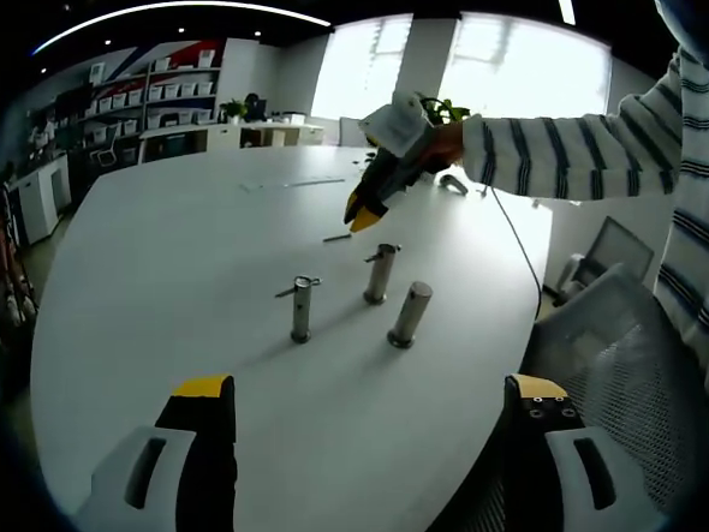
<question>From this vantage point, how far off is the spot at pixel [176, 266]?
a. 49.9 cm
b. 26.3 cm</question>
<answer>b</answer>
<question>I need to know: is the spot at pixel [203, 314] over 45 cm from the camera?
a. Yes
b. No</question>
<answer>b</answer>
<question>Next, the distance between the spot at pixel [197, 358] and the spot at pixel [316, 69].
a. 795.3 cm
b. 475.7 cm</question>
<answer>b</answer>
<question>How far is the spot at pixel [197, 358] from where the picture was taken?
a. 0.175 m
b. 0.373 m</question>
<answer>a</answer>
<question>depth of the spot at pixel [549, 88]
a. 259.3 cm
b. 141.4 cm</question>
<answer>b</answer>
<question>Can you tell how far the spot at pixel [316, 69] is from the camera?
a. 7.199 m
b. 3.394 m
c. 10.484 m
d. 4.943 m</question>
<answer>b</answer>
